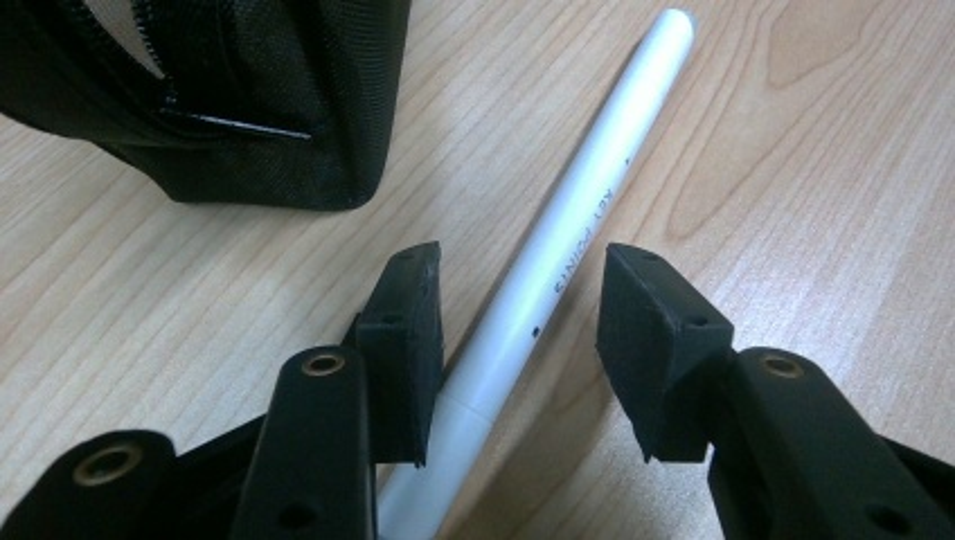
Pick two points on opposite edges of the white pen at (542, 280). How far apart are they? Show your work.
True span ≈ 1.3 cm
Edge pixels: (512, 264), (564, 292)
Span in the image = √((564 − 512)² + (292 − 264)²) = 59 px
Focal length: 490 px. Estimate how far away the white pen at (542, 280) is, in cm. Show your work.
Depth = focal length × true span ÷ span in the image = 490 × 1.3 ÷ 59 = 10.8 cm
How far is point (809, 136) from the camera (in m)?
0.130
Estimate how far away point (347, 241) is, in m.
0.119
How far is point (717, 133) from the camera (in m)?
0.130
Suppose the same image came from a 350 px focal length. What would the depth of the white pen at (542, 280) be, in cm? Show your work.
Depth = focal length × true span ÷ span in the image = 350 × 1.3 ÷ 59 = 7.7 cm
